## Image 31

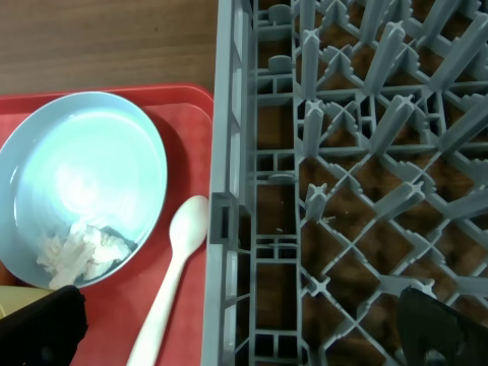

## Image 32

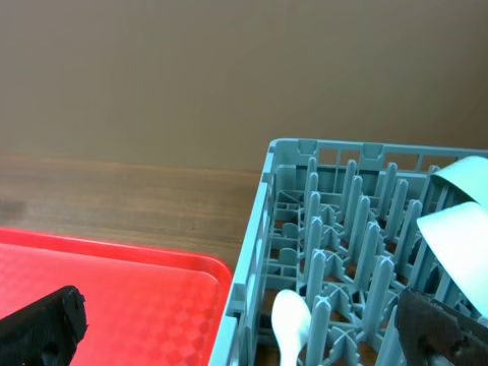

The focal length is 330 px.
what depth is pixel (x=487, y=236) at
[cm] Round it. Around 25 centimetres
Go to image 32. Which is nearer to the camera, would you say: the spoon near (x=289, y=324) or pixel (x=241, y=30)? The spoon near (x=289, y=324)
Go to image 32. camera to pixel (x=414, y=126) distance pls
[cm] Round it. Around 55 centimetres
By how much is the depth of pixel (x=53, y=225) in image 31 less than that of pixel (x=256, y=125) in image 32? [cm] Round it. 29 centimetres
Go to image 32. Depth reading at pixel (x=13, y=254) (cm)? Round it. Around 40 centimetres
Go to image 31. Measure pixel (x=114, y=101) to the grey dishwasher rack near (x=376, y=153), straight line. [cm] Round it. Around 24 centimetres
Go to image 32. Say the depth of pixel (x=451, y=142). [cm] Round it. Around 55 centimetres
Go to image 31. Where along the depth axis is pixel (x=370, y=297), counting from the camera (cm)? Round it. Around 25 centimetres
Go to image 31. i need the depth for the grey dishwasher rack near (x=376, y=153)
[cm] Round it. Around 26 centimetres
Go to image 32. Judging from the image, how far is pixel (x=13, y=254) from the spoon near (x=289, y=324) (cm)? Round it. Around 36 centimetres
